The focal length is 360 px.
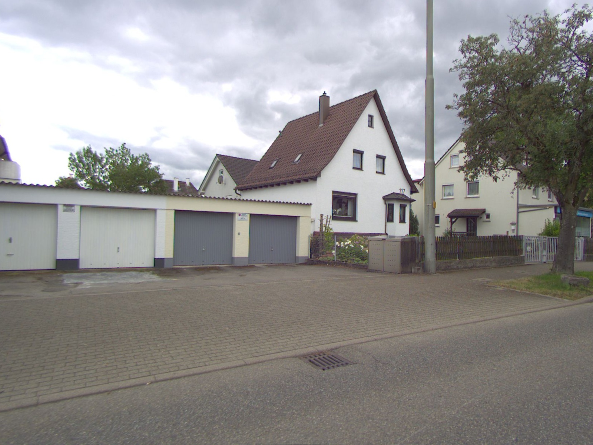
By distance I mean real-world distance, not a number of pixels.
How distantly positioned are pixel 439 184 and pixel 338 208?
1284cm

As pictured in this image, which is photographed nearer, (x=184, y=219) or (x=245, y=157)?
(x=184, y=219)

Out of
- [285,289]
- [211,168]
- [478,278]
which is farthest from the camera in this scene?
[211,168]

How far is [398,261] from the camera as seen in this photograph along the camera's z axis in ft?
39.2

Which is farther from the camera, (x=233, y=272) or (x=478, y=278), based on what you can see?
(x=233, y=272)

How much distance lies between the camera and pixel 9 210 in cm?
1169

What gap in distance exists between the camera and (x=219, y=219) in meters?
15.2

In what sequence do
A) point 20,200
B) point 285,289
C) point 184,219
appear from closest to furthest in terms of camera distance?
point 285,289 < point 20,200 < point 184,219

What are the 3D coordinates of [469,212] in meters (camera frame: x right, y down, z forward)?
(14.45, -0.78, 30.32)

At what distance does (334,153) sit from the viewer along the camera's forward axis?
69.8ft

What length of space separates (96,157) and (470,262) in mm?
46376

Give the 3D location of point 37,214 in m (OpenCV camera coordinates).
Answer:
(-8.50, -0.25, 12.06)

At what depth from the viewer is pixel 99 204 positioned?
1299cm

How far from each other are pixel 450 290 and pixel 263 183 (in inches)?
671

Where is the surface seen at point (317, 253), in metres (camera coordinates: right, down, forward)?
(0.98, 1.43, 17.51)

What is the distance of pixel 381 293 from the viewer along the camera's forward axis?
26.6 ft

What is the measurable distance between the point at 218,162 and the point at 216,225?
2705 centimetres

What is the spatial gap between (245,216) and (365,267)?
5.53 m

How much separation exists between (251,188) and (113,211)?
1326 centimetres

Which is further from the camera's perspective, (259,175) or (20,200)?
(259,175)

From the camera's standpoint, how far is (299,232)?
662 inches

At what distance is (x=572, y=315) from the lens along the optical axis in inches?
263

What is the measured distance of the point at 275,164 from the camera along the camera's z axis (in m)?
25.3
